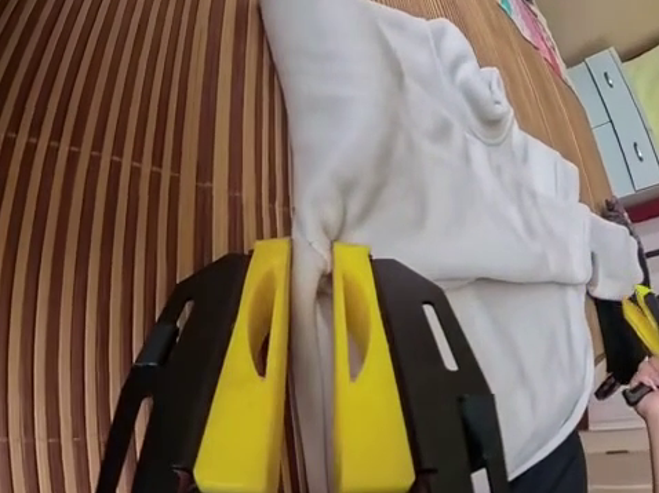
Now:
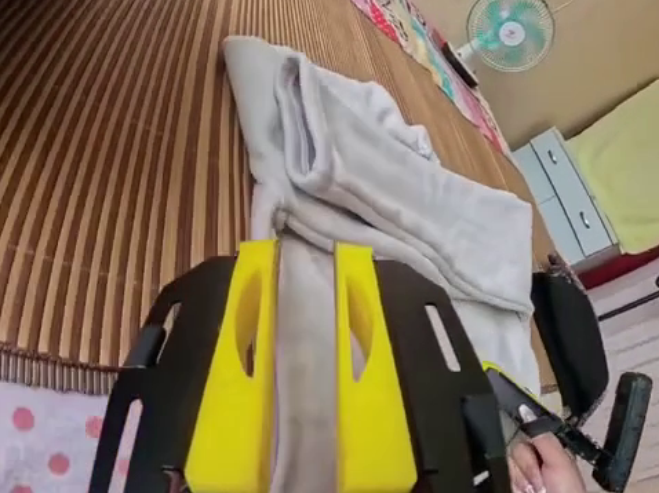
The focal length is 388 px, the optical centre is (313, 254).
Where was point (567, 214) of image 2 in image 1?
[620, 143]
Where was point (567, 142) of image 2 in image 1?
[625, 65]
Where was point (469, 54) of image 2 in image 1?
out of view
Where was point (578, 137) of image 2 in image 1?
[637, 60]
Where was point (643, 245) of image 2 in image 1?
out of view
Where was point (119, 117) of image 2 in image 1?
[91, 149]
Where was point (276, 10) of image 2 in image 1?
out of view
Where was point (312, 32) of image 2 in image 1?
out of view
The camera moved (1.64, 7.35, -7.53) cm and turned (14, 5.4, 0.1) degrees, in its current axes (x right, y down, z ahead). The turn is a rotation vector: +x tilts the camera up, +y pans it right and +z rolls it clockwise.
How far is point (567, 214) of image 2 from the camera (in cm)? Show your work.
In image 1: (620, 143)
Lens distortion: too large to triangulate
Depth by eye ≈ 215.6 cm
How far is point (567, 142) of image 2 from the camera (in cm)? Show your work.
In image 1: (625, 65)
Lens distortion: too large to triangulate
Depth by eye ≈ 234.5 cm
